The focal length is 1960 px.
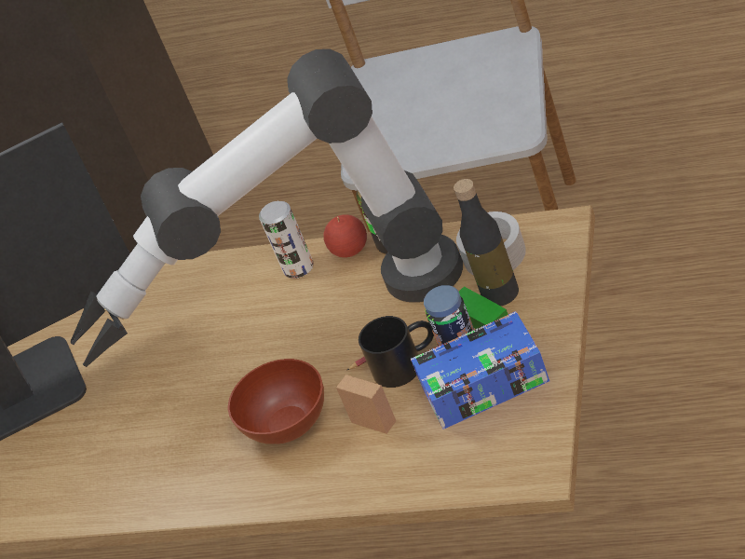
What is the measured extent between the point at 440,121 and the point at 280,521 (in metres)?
1.481

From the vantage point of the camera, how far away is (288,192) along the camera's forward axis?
4.864m

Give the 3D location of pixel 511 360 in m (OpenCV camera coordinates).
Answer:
(0.204, 0.118, 2.866)

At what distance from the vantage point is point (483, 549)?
389.5 centimetres

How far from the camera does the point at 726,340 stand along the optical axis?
4102 millimetres

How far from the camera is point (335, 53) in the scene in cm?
289.2

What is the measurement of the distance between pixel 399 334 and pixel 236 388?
263 mm

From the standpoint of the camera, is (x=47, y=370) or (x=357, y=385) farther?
(x=47, y=370)

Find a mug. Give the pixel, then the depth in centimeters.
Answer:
(391,349), 293.4 centimeters

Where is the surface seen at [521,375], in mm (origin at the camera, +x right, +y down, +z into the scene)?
(218, 142, 2878)

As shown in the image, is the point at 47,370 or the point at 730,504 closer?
the point at 47,370

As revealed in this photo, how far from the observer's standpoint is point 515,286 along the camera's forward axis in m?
3.043

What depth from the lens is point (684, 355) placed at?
4.106 metres

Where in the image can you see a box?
[366, 403]

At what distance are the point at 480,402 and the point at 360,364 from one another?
0.787 ft

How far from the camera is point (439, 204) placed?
183.84 inches

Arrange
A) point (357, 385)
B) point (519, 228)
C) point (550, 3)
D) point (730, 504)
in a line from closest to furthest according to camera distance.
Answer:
point (357, 385)
point (519, 228)
point (730, 504)
point (550, 3)

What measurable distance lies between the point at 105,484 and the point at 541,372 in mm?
696

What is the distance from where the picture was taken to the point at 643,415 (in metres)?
4.023
